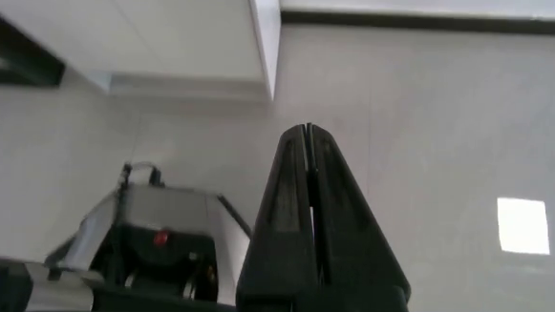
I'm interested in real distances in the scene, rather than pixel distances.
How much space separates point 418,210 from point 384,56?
0.535 m

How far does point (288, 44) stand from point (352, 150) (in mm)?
437

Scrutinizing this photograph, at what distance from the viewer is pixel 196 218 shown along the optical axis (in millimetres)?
804

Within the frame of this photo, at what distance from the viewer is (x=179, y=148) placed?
1.078m

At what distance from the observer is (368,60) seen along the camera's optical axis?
3.550 feet

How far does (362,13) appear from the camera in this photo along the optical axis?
1.138 meters

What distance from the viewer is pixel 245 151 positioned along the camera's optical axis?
106.8 cm

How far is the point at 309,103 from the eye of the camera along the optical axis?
1069mm

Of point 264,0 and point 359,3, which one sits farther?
point 359,3

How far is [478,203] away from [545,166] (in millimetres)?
270

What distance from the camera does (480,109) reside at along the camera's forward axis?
105.0 centimetres

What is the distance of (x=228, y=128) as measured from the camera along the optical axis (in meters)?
1.078

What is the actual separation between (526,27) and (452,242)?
797 mm

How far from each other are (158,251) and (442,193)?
2.853ft

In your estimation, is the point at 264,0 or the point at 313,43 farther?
the point at 313,43

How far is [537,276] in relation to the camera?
95.6cm

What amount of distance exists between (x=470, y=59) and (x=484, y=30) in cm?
14.0

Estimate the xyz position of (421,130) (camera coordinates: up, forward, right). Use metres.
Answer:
(0.087, 1.042, 0.484)

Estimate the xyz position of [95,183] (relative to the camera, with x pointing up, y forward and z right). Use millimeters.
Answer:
(-93, 1062, -612)

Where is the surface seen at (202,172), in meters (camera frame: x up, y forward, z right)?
(-0.054, 1.073, -0.253)

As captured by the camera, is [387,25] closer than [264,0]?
No
